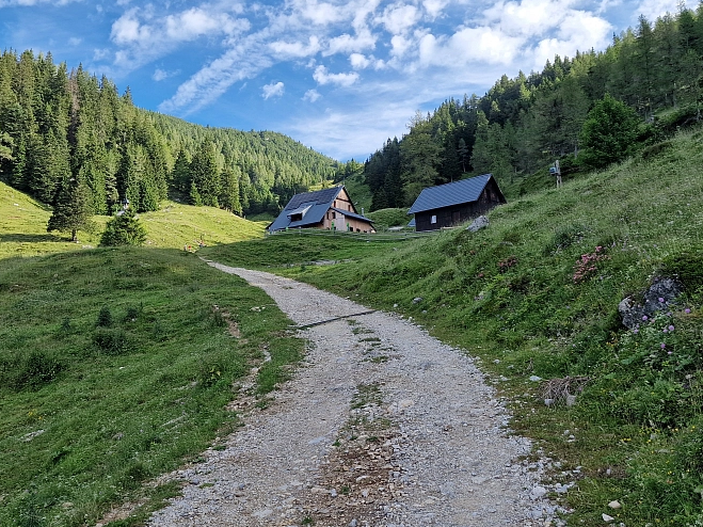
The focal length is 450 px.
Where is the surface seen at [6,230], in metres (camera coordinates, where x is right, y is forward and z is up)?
(-58.84, 72.19, 5.67)

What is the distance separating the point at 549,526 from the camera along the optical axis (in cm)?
679

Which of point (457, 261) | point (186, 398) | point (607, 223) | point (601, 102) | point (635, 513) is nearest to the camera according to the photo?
point (635, 513)

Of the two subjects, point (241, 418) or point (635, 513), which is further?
point (241, 418)

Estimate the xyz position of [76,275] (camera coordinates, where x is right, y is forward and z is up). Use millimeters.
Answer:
(-26065, 40819, -1046)

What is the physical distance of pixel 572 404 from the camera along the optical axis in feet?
33.1

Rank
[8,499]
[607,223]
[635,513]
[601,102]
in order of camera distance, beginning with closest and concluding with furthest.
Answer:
[635,513], [8,499], [607,223], [601,102]

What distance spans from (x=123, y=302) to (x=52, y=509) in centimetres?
2451

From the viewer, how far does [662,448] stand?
7.49m

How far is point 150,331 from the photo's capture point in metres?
24.5

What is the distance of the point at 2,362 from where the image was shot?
2158 centimetres

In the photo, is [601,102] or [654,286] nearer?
[654,286]

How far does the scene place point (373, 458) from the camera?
9684 millimetres

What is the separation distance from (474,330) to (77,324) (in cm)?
2269

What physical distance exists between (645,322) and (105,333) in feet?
76.5

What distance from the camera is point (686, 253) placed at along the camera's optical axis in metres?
11.3

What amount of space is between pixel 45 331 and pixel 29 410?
10113mm

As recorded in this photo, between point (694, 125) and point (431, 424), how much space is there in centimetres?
3902

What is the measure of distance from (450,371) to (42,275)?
42.1 meters

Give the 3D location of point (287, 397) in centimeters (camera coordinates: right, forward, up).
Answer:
(-204, 1416, -405)

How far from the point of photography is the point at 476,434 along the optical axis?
393 inches

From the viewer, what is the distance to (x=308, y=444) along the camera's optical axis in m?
10.8

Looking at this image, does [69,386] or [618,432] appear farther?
[69,386]
